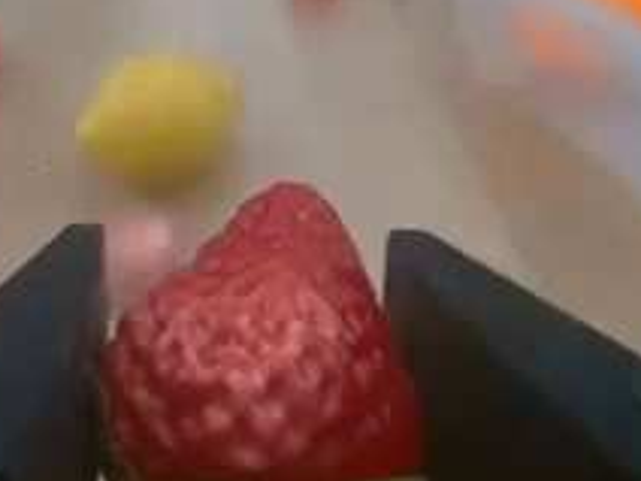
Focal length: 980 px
estimated depth of the spot at pixel x=104, y=207	13in
the red strawberry at x=261, y=355 distance from lens	3in
the spot at pixel x=128, y=116 camera distance	13in
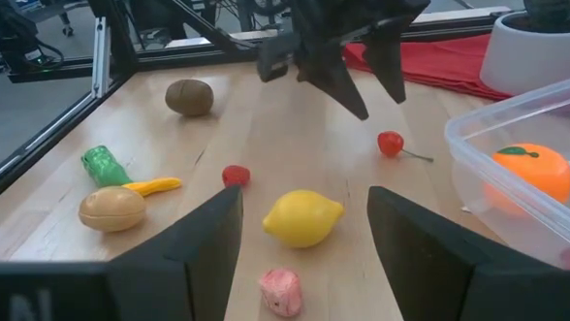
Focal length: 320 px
estimated depth of the yellow lemon at x=302, y=218	9in
the spot at pixel x=264, y=231 distance from lens	11in
the spot at pixel x=253, y=61 camera distance	23in
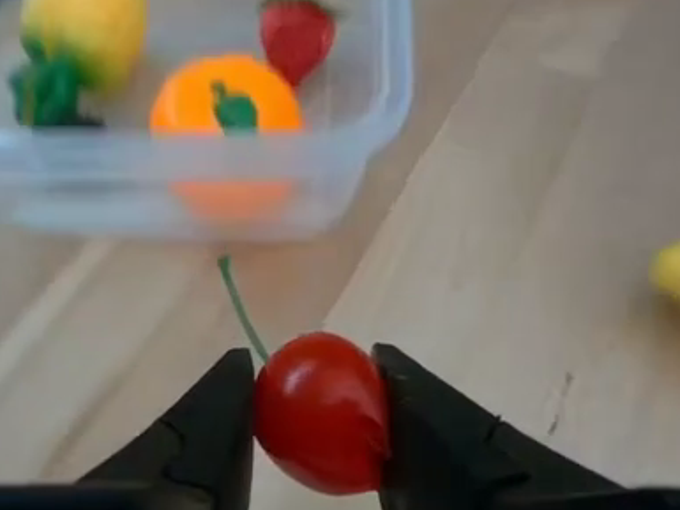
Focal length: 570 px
estimated depth of the worktop at x=536, y=168	9in
the strawberry at x=297, y=36 distance from lens	9in
the yellow fruit at x=89, y=11 camera distance	8in
